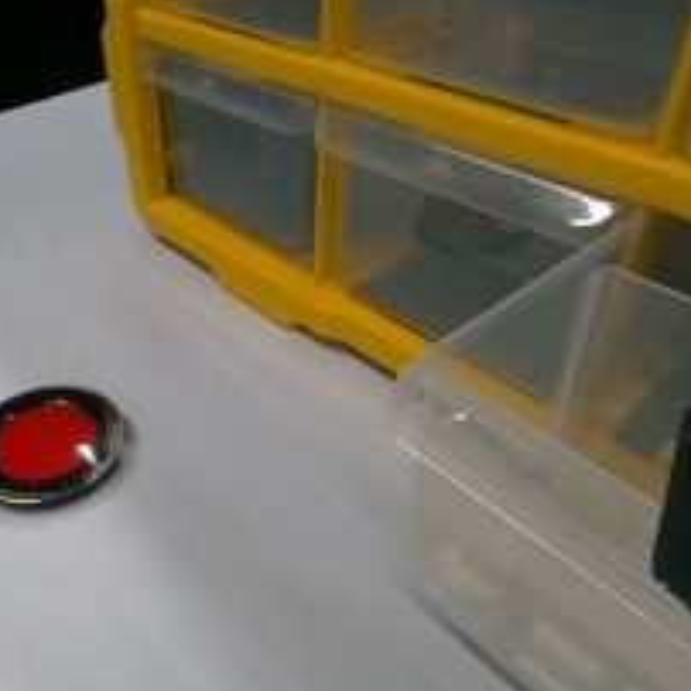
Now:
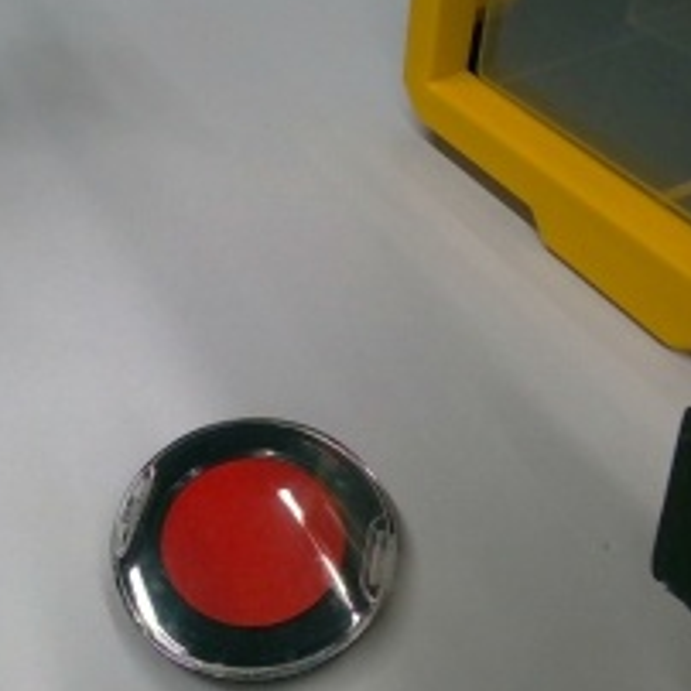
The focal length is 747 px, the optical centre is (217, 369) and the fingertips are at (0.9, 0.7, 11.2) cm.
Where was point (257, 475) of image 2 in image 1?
[47, 413]
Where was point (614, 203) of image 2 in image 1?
[246, 255]
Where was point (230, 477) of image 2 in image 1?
[31, 416]
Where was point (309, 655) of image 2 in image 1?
[75, 485]
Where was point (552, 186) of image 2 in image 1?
[219, 253]
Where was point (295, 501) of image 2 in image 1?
[69, 421]
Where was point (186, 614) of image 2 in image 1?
[7, 479]
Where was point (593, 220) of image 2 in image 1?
[237, 265]
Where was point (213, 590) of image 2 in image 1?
[23, 467]
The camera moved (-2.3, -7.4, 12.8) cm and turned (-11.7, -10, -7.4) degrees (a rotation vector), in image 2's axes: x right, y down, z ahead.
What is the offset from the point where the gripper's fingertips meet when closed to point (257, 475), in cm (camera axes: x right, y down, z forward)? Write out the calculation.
In image 1: (47, 413)
Lens distortion: small
With the camera's turn undone = (47, 413) rotated by (11.7, 10, 7.4) degrees = (185, 247)
Shift in y = 247 - 475 = -228 px
Pixels from centre = 247 - 369 = -122 px
Depth = (focal length · move down - pixels from centre · move ahead) / shift = (747 · (-7.4) - (-122) · 12.8) / (-228) = (-5527.8 - (-1561.6)) / (-228) = -3966.2 / (-228) = 17.4 cm
Right of the camera = (x - centre x) · depth / focal length = (257 - 217) · 17.4 / 747 = 0.9 cm
Down from the camera = (y - centre y) · depth / focal length = (475 - 369) · 17.4 / 747 = 2.5 cm
Offset = (right, down, depth) - fingertips = (0.9, 2.5, 17.4) - (0.9, 0.7, 11.2) = (0.0, 1.8, 6.2) cm
Between the fingers? no
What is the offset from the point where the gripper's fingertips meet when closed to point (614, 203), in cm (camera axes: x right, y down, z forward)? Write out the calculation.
In image 1: (246, 255)
Lens distortion: small
With the camera's turn undone = (246, 255) rotated by (11.7, 10, 7.4) degrees = (410, 101)
Shift in x = 410 - 614 = -204 px
Pixels from centre = 410 - 217 = 193 px
Depth = (focal length · move right - pixels from centre · move ahead) / shift = (747 · (-2.3) - 193 · 12.8) / (-204) = (-1718.1 - 2470.4) / (-204) = -4188.5 / (-204) = 20.5 cm
Right of the camera = (x - centre x) · depth / focal length = (614 - 217) · 20.5 / 747 = 10.9 cm
Down from the camera = (y - centre y) · depth / focal length = (203 - 369) · 20.5 / 747 = -4.6 cm
Offset = (right, down, depth) - fingertips = (10.9, -4.6, 20.5) - (0.9, 0.7, 11.2) = (10.0, -5.3, 9.3) cm
Between the fingers? no
